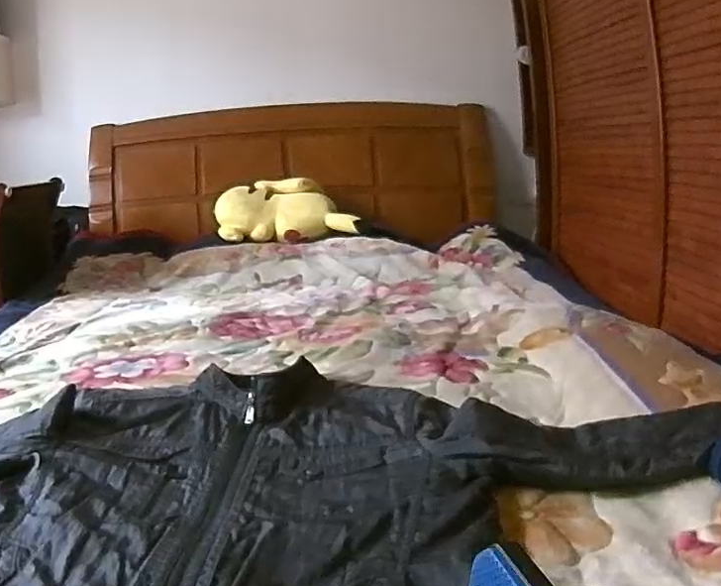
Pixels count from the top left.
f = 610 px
Which of the surface at column 25, row 449 and the surface at column 453, row 115 is at the front, depth-wise? -> surface at column 25, row 449
In terms of distance from the camera, does the surface at column 484, row 489 exceed the surface at column 426, row 420? Yes or no? -> no
Say the depth of the surface at column 661, row 466. (Unit: centimetres) Digits only. -> 55.4
At what distance from the camera does the surface at column 563, row 149 appear? (Unit: centimetres) Digits only. -> 170.5
What is the true 3D distance from the surface at column 453, row 115 to the surface at column 563, row 149? (Unit: centimetres) Digits only. -> 52.9
i need the depth for the surface at column 553, row 12
(Unit: centimetres) Digits only. -> 162.9
